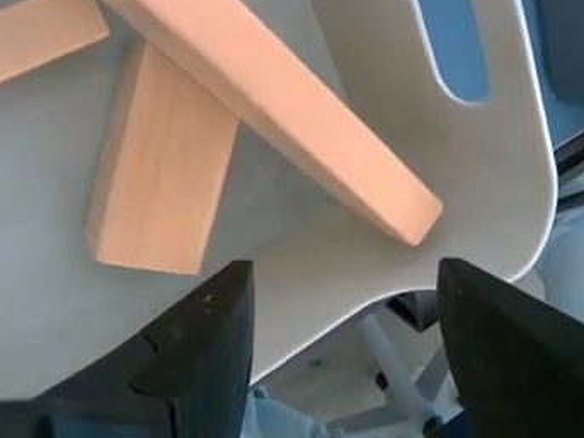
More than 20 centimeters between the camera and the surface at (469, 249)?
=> No
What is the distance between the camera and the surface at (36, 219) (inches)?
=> 6.5 inches
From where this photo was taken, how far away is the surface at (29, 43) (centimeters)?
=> 12.7 centimeters
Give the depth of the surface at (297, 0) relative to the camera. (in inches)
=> 7.0 inches
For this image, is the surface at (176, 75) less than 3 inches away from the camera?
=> No
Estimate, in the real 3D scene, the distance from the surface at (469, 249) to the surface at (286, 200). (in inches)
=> 2.9 inches
